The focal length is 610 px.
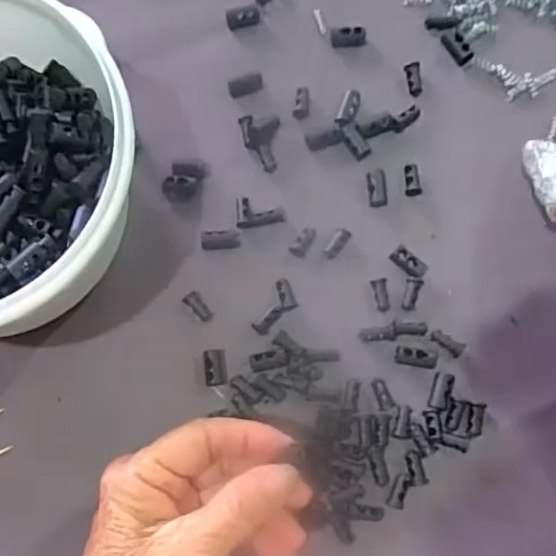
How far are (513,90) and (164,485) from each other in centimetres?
27.6

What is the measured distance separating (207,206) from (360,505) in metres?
0.17

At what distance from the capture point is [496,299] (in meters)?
0.33

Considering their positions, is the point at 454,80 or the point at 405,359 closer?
the point at 405,359

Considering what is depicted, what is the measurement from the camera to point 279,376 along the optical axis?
12.25 inches

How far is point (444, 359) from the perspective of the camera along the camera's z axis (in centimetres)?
32.2

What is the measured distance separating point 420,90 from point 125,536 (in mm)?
275

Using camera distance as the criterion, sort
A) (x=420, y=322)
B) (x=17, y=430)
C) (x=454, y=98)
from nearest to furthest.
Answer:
(x=17, y=430) → (x=420, y=322) → (x=454, y=98)

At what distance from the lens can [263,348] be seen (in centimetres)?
31.3

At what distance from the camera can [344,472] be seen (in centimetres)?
29.9

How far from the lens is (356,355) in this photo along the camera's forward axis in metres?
0.32

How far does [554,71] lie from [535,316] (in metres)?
0.13

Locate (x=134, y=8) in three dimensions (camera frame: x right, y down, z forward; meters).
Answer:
(-0.084, -0.152, 0.360)

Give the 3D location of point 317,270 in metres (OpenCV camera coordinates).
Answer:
(0.019, -0.002, 0.327)

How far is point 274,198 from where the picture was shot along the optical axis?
337 millimetres

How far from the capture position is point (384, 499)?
11.79 inches

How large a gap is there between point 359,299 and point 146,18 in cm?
20.1

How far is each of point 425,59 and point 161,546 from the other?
28.8 cm

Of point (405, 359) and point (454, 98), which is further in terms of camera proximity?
point (454, 98)

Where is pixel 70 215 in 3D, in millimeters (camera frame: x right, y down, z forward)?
(-97, -28, 277)

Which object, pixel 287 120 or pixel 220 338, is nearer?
pixel 220 338

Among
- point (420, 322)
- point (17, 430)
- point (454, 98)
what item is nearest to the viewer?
point (17, 430)

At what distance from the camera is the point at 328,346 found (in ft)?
1.04
